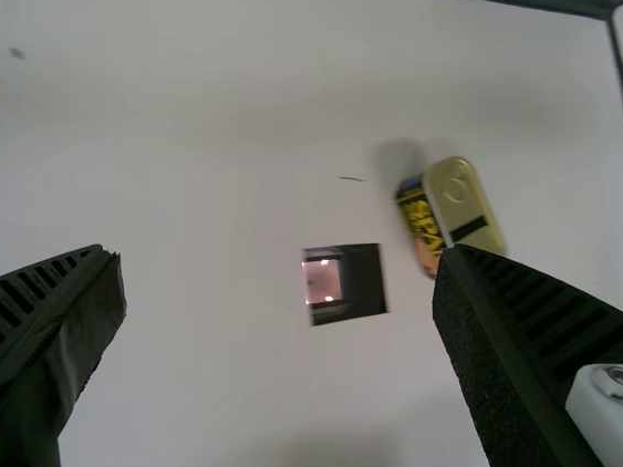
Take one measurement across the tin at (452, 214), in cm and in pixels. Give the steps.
True span ≈ 6.6 cm
Opposite edges: (410, 230), (487, 202)
Span in pixels = √((487 − 410)² + (230 − 202)²) = 82 px
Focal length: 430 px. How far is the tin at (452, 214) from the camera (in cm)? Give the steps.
Depth = focal length × true span ÷ span in pixels = 430 × 6.6 ÷ 82 = 34.6 cm
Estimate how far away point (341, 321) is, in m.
0.348
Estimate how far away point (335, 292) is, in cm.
35.0
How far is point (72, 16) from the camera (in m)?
0.308
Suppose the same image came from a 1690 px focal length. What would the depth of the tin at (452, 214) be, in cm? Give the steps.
Depth = focal length × true span ÷ span in pixels = 1690 × 6.6 ÷ 82 = 136.0 cm
